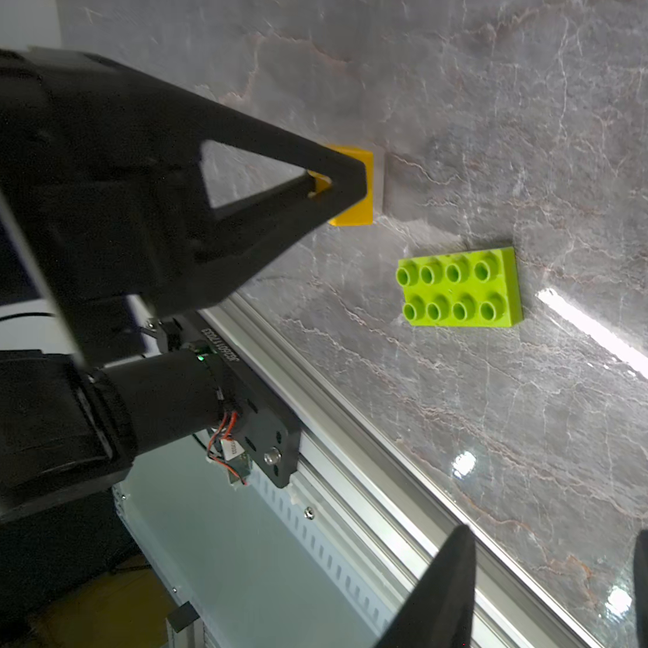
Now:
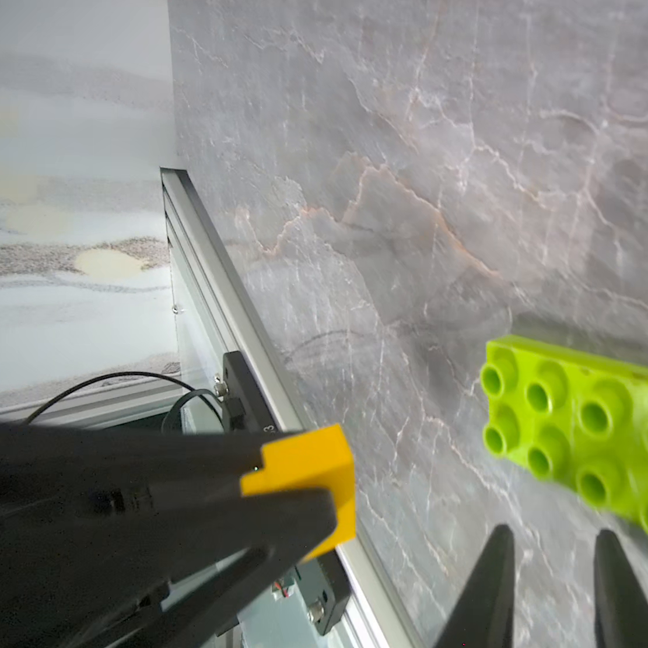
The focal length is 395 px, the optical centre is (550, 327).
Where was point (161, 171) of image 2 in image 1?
hidden
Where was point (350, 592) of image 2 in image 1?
[302, 427]
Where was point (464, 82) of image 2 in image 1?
out of view
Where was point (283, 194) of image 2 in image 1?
hidden
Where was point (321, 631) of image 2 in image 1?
[280, 484]
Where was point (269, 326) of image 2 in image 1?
hidden
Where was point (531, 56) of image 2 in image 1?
out of view
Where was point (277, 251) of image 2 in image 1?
hidden
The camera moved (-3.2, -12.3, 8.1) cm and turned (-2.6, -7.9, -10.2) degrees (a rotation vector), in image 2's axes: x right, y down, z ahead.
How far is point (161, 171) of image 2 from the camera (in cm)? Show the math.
Match in image 1: hidden, so can't triangulate
Depth by eye ~ 40.0 cm
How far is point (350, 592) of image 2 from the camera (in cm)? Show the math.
Match in image 1: (302, 427)
Lens distortion: small, but non-square pixels can throw off triangulation
Depth by eye ~ 23.7 cm
